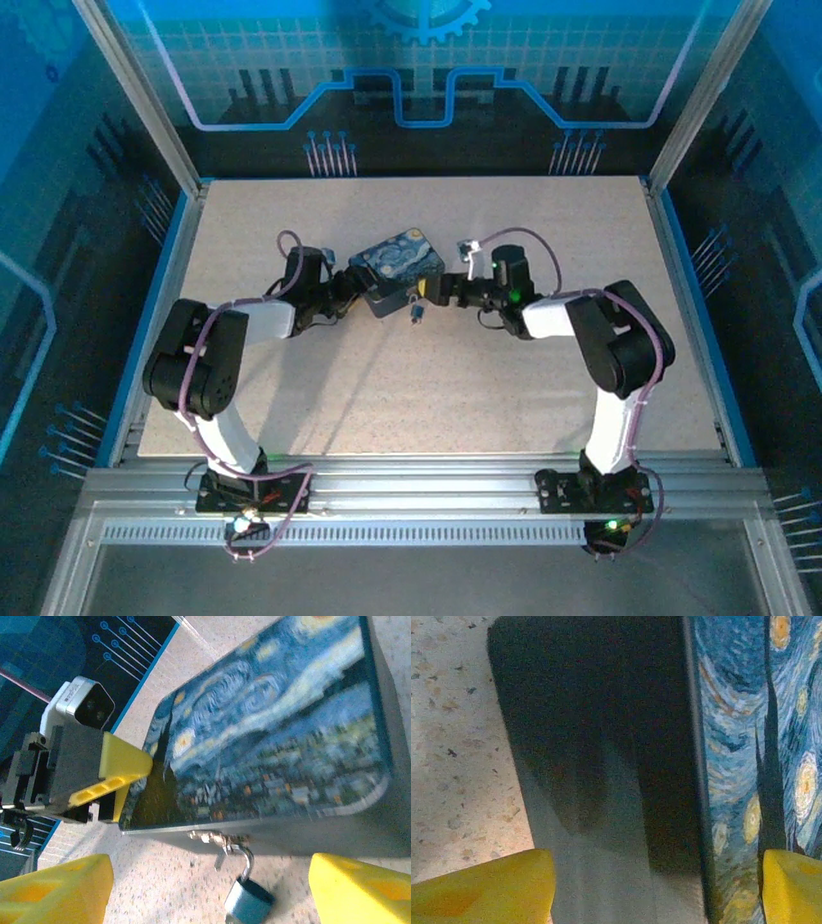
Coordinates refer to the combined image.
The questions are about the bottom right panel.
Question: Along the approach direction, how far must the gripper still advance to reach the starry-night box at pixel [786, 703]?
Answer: 2.1 cm

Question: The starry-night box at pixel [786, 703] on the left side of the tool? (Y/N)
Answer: N

